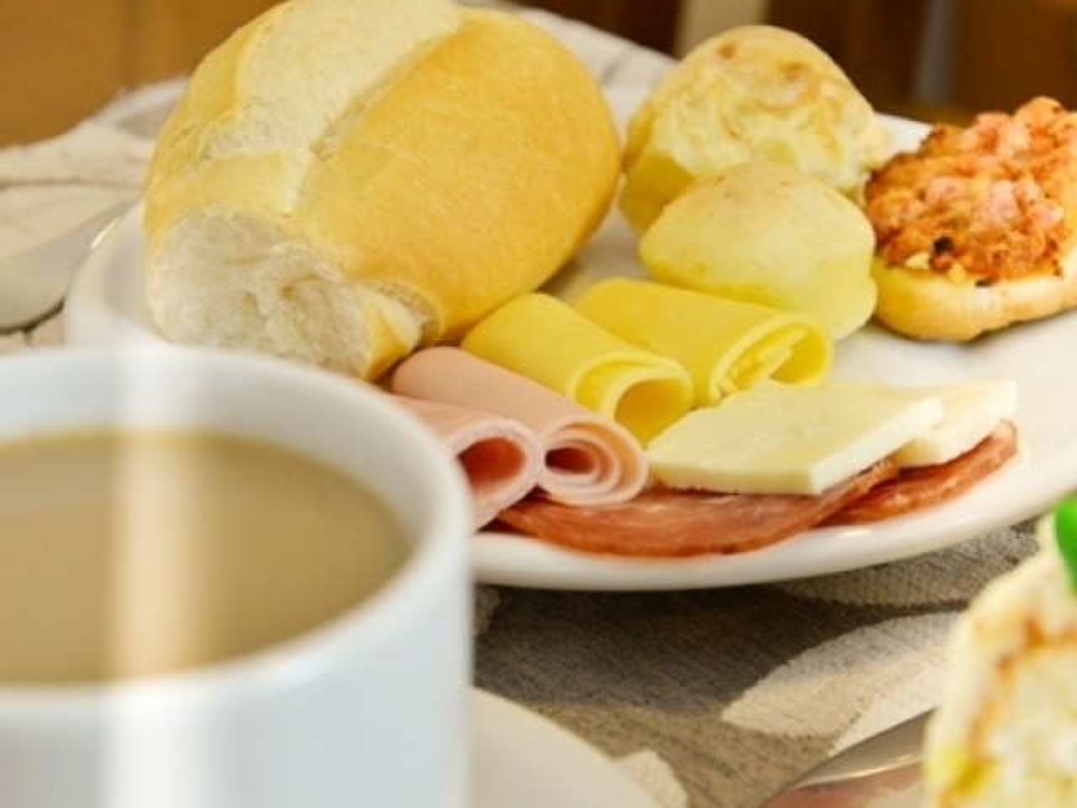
[INFO] the salami slice at [687, 519] range from camera: 448mm.
[INFO] the white cheese slice at [788, 436] range from camera: 466mm.
[INFO] the point at [1003, 679] range from camera: 331mm.
[INFO] the white bread roll at [748, 120] range from camera: 612mm.
[INFO] the point at [618, 623] range from camera: 457mm.
[INFO] the point at [140, 418] range from camera: 338mm.
[INFO] the point at [928, 526] camera range: 449mm.
